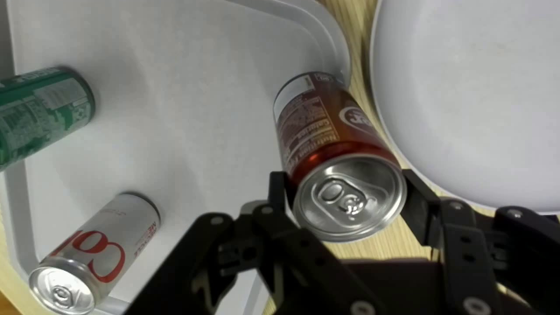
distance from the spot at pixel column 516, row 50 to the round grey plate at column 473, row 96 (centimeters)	4
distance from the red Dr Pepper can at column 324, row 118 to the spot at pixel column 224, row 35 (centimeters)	13
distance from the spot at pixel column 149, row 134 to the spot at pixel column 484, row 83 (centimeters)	28
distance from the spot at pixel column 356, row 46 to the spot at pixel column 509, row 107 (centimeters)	12
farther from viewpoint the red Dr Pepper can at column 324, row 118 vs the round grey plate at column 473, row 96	round grey plate
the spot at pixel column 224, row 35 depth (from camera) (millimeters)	247
